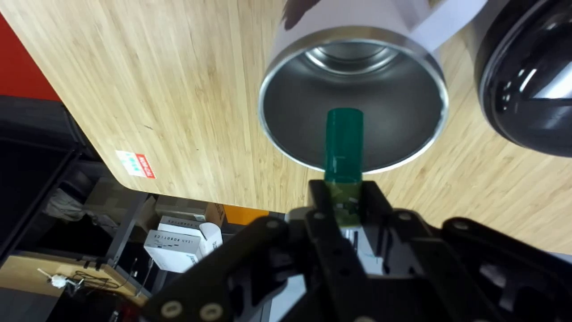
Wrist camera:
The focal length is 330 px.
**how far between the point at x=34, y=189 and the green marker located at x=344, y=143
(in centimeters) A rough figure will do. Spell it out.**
Two hundred two centimetres

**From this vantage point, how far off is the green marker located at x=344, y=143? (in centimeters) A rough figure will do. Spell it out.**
Sixteen centimetres

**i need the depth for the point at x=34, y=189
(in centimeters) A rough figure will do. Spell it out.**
One hundred sixty-nine centimetres

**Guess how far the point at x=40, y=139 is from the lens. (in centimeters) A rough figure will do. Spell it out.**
One hundred ninety centimetres

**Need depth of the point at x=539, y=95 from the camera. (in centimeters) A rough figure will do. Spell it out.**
Sixteen centimetres

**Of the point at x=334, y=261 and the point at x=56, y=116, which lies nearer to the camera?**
The point at x=334, y=261

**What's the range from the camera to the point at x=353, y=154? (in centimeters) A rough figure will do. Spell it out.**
Sixteen centimetres

